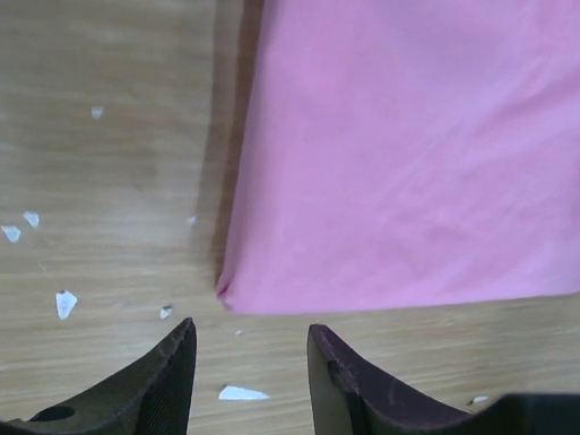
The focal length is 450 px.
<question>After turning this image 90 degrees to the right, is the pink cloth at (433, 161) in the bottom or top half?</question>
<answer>Bottom</answer>
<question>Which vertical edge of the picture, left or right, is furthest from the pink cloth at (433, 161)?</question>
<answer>Left</answer>
